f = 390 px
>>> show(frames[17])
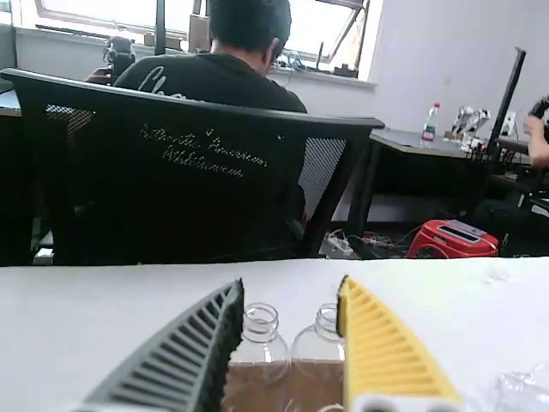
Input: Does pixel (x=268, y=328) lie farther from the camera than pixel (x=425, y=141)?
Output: No.
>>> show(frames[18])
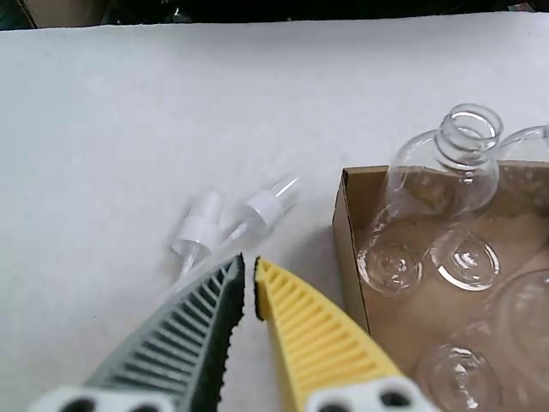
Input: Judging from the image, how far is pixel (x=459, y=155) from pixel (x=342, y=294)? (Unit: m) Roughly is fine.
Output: The distance is about 0.1 meters.
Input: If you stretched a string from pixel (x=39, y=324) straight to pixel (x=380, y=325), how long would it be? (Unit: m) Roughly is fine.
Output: Close to 0.2 meters.
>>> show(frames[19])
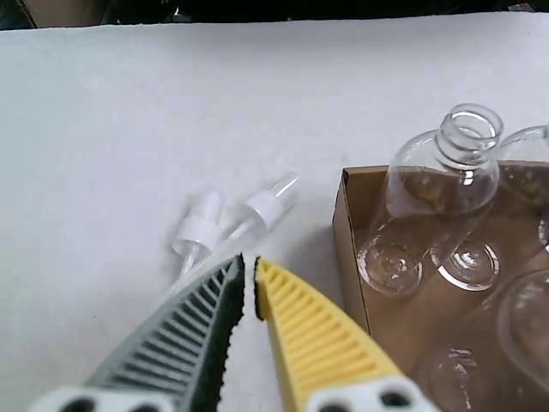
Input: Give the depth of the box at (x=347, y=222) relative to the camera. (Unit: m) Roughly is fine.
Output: Estimated at 0.2 meters.
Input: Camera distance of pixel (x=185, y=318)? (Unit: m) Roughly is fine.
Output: It's about 0.1 meters away.
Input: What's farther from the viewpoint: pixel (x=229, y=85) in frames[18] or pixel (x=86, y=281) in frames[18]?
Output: Pixel (x=229, y=85) in frames[18] is further away.
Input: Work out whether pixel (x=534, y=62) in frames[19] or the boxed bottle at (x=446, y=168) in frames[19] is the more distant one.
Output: That would be pixel (x=534, y=62) in frames[19].
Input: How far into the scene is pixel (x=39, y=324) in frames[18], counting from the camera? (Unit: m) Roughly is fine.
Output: About 0.2 meters from the camera.
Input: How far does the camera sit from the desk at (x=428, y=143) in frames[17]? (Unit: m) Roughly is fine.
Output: The desk at (x=428, y=143) in frames[17] sits about 2.1 meters away.
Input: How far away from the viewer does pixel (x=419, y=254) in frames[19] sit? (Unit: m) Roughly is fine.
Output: 0.2 meters from the camera.
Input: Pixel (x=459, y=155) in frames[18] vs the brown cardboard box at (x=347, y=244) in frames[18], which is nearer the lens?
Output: The nearer one is pixel (x=459, y=155) in frames[18].
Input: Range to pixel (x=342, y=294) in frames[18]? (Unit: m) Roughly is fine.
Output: 0.2 meters from the camera.
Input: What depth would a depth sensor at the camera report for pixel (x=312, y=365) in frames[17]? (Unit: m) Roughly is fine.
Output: Pixel (x=312, y=365) in frames[17] sits about 0.2 meters away.
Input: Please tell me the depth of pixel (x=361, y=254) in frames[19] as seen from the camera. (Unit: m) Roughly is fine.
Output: It's roughly 0.2 meters from the lens.
